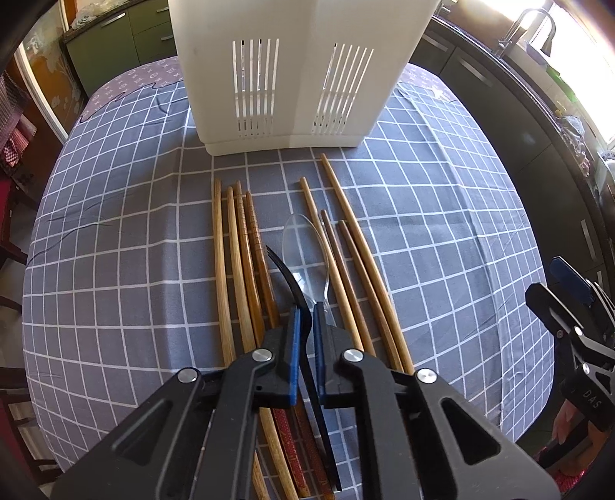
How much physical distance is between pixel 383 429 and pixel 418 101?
0.340 meters

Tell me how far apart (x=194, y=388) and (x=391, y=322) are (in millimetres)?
120

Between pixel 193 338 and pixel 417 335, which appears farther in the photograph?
pixel 417 335

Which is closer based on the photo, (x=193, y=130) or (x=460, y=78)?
(x=193, y=130)

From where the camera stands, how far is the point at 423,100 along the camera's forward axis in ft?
0.815

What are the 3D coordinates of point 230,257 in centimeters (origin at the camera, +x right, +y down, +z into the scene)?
(-4.6, 0.4, 14.2)

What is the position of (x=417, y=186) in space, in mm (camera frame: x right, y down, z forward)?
(98, -57, 186)

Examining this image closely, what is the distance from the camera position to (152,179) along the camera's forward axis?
153 millimetres

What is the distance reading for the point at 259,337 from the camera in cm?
12.7

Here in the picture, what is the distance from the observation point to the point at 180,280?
13.4 centimetres

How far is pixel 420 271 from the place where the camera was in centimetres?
16.0

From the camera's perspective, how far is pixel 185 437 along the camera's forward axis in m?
0.045

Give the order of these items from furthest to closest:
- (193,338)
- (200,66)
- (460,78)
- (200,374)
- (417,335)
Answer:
(460,78)
(417,335)
(193,338)
(200,66)
(200,374)

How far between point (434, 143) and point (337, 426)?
27.4 cm

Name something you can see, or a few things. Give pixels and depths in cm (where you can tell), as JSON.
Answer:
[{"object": "checked cloth", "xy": [115, 269], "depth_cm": 12.7}, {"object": "white caddy", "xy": [292, 69], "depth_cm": 10.4}, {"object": "fork", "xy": [296, 290], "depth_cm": 13.1}, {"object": "clear spoon", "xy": [305, 246]}]

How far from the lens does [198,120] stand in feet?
0.417

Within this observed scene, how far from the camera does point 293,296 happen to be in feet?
0.462

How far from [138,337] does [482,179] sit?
1.179 ft
